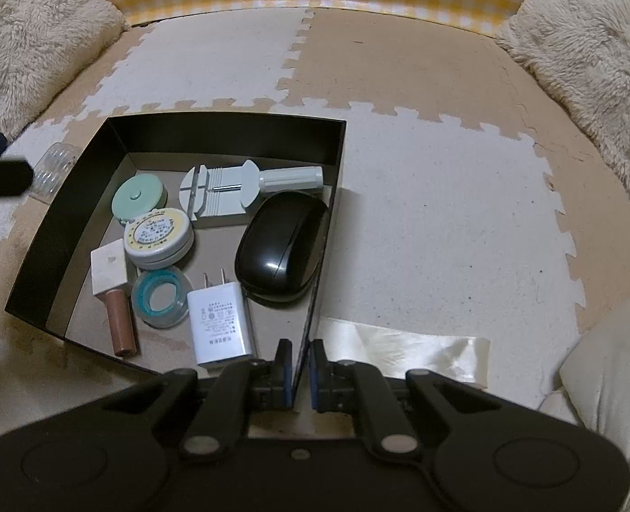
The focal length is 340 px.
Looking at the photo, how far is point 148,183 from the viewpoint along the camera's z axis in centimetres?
25.6

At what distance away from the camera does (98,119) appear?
332 millimetres

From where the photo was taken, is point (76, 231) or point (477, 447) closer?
point (477, 447)

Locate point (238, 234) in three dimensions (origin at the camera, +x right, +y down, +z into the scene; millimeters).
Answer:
(-57, -16, 244)

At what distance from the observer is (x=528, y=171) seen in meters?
0.281

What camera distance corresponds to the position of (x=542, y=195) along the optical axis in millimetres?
267

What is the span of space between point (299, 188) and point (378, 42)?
12.00 inches

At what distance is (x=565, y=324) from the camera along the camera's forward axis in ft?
0.686

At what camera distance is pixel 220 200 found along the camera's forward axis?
0.789ft

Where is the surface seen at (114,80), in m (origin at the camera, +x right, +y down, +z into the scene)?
(-0.285, -0.255, 0.374)

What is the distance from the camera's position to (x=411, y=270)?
23.2cm

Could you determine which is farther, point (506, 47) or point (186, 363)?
point (506, 47)

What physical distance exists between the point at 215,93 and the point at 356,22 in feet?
0.858

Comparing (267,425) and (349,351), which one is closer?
(267,425)

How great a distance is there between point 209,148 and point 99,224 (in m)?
0.114

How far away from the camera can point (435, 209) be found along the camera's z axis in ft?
0.843

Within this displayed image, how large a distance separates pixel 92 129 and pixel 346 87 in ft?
1.001
